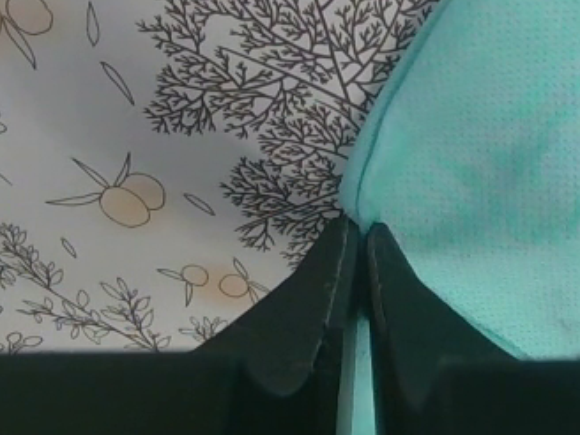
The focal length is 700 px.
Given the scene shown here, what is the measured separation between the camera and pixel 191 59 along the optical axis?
5.17 inches

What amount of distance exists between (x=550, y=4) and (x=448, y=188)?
0.141 ft

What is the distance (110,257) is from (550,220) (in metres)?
0.097

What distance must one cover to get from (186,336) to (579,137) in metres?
0.101

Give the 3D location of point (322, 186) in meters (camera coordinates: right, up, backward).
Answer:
(0.007, 0.007, -0.145)

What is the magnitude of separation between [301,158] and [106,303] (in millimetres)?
61

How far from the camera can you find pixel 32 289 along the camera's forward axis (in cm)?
16.7

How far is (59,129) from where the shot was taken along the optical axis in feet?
0.467

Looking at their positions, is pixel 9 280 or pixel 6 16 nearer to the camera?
pixel 6 16

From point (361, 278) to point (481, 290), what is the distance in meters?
0.060

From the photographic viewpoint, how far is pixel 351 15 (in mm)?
124

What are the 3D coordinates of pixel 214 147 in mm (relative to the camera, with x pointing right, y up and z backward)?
(-15, 14, -142)

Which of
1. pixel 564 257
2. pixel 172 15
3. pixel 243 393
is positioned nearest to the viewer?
pixel 243 393

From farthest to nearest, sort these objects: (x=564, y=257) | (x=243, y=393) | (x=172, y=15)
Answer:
(x=564, y=257) > (x=172, y=15) > (x=243, y=393)

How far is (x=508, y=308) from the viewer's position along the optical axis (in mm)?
159

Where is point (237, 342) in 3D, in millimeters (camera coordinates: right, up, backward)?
(-6, -14, -84)

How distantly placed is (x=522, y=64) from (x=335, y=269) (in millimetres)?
54

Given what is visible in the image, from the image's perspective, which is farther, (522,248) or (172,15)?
(522,248)

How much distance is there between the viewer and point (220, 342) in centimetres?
8.5

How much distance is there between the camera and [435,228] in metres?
0.149

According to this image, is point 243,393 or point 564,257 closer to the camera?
point 243,393

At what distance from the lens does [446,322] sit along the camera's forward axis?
0.089 metres

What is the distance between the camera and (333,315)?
0.094m
